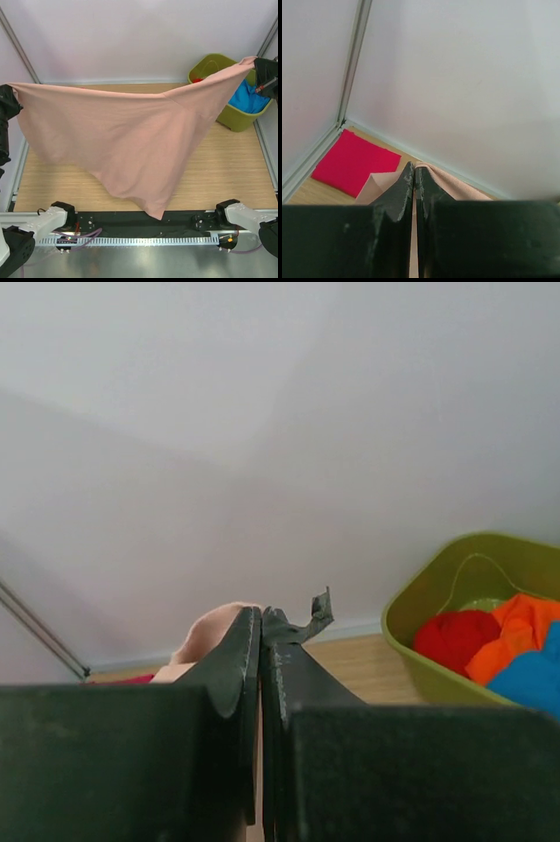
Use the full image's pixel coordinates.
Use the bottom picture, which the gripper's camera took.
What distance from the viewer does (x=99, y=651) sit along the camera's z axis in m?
1.112

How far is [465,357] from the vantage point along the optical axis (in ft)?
1.922

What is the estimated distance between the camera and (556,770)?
0.103 ft

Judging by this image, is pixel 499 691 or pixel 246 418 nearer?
pixel 499 691

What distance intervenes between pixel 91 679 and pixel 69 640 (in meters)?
0.112

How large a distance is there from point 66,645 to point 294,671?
116.6cm

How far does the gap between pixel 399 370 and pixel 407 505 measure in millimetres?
214

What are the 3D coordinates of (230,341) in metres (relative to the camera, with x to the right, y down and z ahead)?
(-0.066, -0.296, 0.606)

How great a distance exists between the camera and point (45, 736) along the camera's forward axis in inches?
1.25

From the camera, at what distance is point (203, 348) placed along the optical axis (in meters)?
0.617

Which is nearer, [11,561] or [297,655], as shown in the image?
[297,655]

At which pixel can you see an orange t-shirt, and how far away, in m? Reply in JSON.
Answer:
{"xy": [514, 632], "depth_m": 0.715}

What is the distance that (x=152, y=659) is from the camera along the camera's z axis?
1.088m

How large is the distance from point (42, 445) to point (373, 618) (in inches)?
26.64

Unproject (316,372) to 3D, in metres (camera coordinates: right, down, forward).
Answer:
(0.050, -0.257, 0.619)

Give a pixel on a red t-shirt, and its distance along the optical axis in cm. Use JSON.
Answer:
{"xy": [458, 635], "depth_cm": 71.8}

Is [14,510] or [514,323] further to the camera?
[14,510]

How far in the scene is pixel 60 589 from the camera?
0.976m

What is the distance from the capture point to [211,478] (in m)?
0.748
